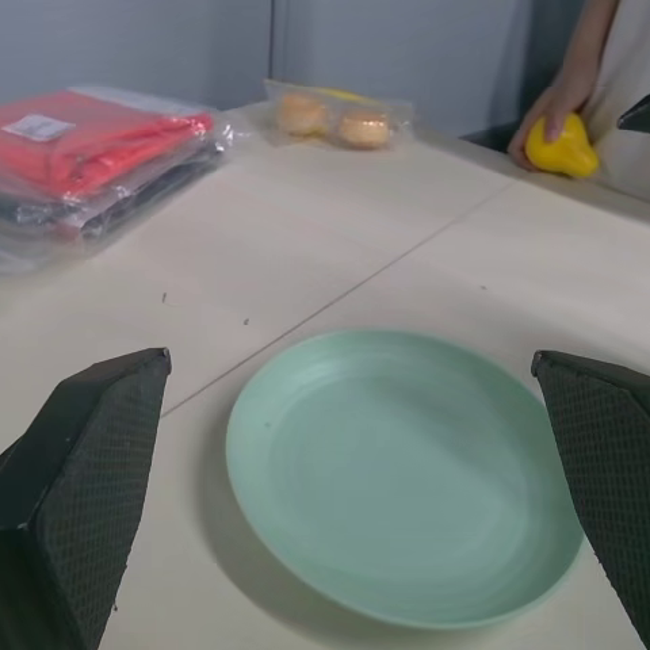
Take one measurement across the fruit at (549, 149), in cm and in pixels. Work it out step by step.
True size ≈ 7.5 cm
Edge pixels: (526, 154), (590, 143)
Apparent size = √((590 - 526)² + (154 - 143)²) = 65 px
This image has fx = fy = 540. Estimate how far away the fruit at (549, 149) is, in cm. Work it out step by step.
Distance = focal length · true size / apparent size = 540 · 7.5 / 65 = 62.3 cm
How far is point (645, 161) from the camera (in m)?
0.63
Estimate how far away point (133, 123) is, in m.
0.50
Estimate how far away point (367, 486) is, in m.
0.28
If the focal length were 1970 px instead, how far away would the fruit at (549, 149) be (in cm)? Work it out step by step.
Distance = focal length · true size / apparent size = 1970 · 7.5 / 65 = 227.3 cm
